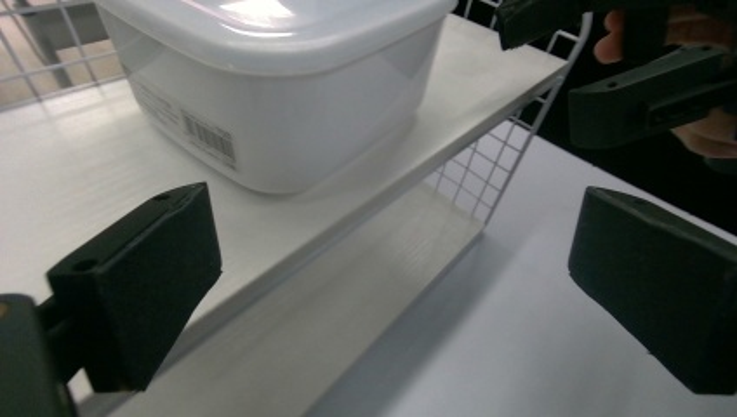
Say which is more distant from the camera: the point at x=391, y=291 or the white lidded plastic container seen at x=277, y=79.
the point at x=391, y=291
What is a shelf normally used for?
It is used for holding and storing things off the floor or tabletop.
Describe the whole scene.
A pale shelving unit with wire grid ends stands on a light surface, and a lidded tub rests on its upper board. The board below looks empty in the part that can be seen. Dark gripper parts frame the view, and someone's fingers are visible at the upper right.
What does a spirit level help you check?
It helps you check whether a surface is perfectly horizontal or vertical.
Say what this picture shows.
A white plastic container with a lid sits on a white shelf with wire mesh sides, seen between the dark jaws of a gripper.
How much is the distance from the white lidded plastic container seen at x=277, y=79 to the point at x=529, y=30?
162 mm
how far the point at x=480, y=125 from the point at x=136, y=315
184 mm
